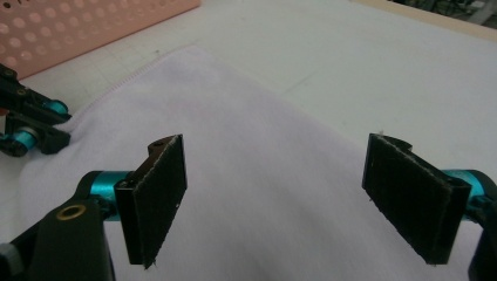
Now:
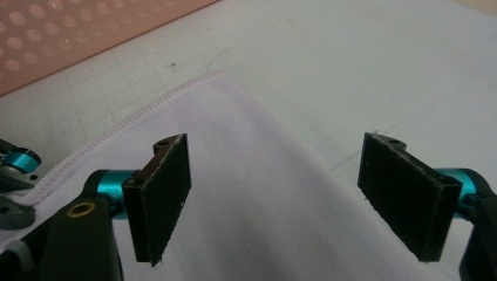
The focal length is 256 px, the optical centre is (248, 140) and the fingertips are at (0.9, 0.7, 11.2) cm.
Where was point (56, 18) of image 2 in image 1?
[64, 18]
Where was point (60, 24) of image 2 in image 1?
[67, 23]
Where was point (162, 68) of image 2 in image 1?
[148, 54]
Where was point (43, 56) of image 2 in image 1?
[51, 49]
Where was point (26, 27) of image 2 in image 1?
[41, 24]
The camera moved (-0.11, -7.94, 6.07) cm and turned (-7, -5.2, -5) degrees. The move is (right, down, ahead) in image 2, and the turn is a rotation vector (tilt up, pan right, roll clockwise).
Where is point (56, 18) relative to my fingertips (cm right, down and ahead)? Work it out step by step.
Same point in image 1: (64, 18)
Lens distortion: small
With the camera's turn undone = (64, 18) rotated by (7, 5.2, 5) degrees = (98, -29)
Disparity in y = -29 - 18 = -47 px
Pixels from centre = -29 - 140 = -169 px
Depth = (focal length * move down - pixels from centre * move ahead) / disparity = (256 * (-7.94) - (-169) * 6.07) / (-47) = (-2032.64 - (-1025.83)) / (-47) = -1006.81 / (-47) = 21.4 cm
Right of the camera ≈ -16.2 cm
Down from the camera ≈ -10.3 cm
From the fingertips = (right, down, depth) - fingertips = (-16.2, -10.3, 21.4) - (0.9, 0.7, 11.2) = (-17.1, -11.0, 10.2) cm
Is that point where the fingertips would close? no
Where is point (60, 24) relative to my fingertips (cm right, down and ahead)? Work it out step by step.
Same point in image 1: (67, 23)
Lens distortion: small
With the camera's turn undone = (67, 23) rotated by (7, 5.2, 5) degrees = (101, -24)
Disparity in y = -24 - 24 = -48 px
Pixels from centre = -24 - 140 = -164 px
Depth = (focal length * move down - pixels from centre * move ahead) / disparity = (256 * (-7.94) - (-164) * 6.07) / (-48) = (-2032.64 - (-995.48)) / (-48) = -1037.16 / (-48) = 21.6 cm
Right of the camera ≈ -16.0 cm
Down from the camera ≈ -10.0 cm
From the fingertips = (right, down, depth) - fingertips = (-16.0, -10.0, 21.6) - (0.9, 0.7, 11.2) = (-16.9, -10.7, 10.4) cm
Is that point where the fingertips would close? no
